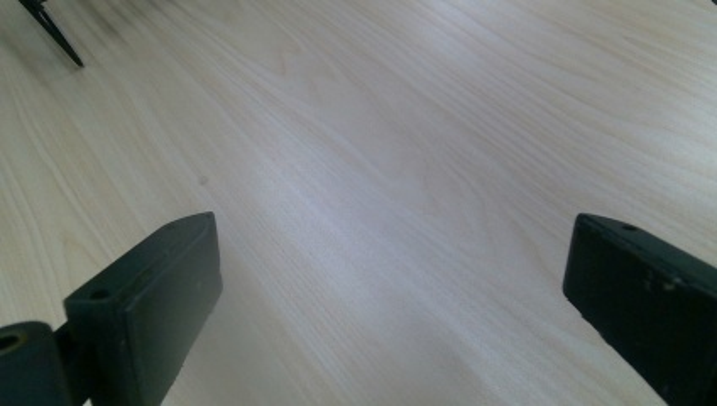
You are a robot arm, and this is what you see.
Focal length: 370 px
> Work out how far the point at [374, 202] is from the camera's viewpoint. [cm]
20.4
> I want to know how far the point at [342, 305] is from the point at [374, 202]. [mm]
59
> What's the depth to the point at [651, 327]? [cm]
7.0
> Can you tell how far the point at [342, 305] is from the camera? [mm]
180
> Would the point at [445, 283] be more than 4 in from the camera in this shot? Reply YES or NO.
YES
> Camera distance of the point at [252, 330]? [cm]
17.8
